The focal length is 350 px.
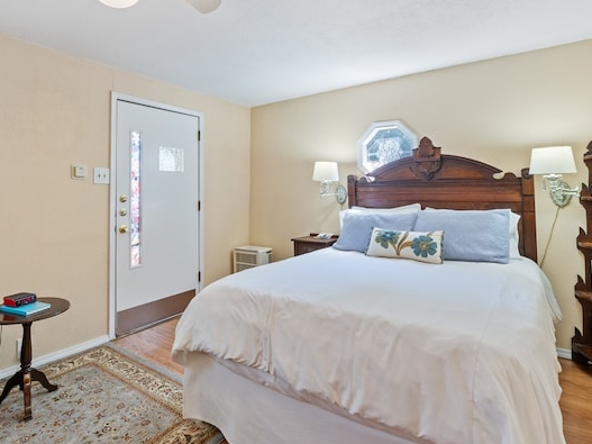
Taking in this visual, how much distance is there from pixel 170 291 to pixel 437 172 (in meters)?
2.83

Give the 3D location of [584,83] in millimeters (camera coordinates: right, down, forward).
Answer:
(2133, -1025, 2647)

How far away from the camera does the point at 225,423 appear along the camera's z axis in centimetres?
175

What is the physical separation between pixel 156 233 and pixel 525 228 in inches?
127

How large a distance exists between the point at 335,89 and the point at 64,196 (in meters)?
2.76

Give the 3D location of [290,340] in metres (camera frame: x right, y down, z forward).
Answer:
(-0.03, 0.51, 1.52)

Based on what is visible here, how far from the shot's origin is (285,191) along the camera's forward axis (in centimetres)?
419

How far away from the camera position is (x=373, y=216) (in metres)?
2.98

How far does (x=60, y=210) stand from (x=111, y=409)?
1.56 meters

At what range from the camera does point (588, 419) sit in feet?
6.56

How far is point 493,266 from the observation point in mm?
2297

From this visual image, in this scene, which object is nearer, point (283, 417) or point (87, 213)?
point (283, 417)

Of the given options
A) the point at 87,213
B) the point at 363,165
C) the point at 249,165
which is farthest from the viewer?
the point at 249,165

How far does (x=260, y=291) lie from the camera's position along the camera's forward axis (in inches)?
67.2

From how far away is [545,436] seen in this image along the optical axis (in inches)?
42.2

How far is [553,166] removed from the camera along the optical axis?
2.50m

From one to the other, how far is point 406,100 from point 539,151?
1239 mm

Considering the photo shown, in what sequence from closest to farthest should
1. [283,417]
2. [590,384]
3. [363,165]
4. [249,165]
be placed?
[283,417], [590,384], [363,165], [249,165]

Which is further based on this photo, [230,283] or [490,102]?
[490,102]

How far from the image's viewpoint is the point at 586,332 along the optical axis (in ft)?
8.79

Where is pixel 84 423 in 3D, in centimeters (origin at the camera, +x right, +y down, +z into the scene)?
(-116, 110, 188)

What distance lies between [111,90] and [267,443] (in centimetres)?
295

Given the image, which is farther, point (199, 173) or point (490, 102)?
point (199, 173)
